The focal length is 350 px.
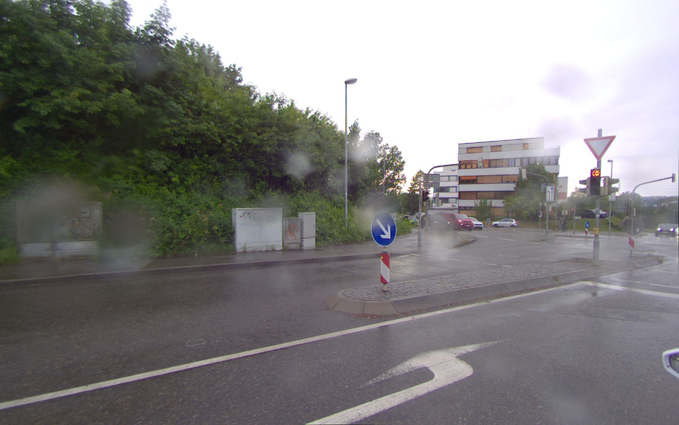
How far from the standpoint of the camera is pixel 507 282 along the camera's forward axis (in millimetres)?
7213

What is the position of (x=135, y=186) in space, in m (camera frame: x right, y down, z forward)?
(-7.51, -0.99, 12.64)

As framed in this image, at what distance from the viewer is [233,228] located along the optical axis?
12.6 meters

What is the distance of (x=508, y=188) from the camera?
234 ft

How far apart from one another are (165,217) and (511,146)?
72614 millimetres

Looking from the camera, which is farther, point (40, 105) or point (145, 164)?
point (145, 164)

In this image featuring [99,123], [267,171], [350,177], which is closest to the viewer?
[99,123]

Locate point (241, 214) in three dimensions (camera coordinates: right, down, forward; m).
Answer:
(-3.65, -0.04, 12.61)

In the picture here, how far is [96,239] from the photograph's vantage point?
1042 centimetres

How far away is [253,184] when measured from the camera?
53.7ft

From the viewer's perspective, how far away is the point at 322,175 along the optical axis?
2168 centimetres

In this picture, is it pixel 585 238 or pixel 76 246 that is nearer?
pixel 76 246

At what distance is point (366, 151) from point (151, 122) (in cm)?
1633

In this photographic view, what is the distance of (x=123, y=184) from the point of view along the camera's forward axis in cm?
1203

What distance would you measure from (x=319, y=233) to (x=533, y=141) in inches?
2651

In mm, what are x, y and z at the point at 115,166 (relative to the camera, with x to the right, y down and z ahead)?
(-8100, -1649, 12423)

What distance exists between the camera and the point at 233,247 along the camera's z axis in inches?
492

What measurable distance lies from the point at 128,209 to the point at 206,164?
4470 mm

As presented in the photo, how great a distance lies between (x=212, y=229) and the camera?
40.2 feet

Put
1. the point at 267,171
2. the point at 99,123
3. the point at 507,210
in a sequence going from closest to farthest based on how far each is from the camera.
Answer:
the point at 99,123
the point at 267,171
the point at 507,210

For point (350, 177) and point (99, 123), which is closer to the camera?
point (99, 123)

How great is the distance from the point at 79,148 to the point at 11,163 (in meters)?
1.92

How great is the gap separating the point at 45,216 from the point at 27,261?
123cm
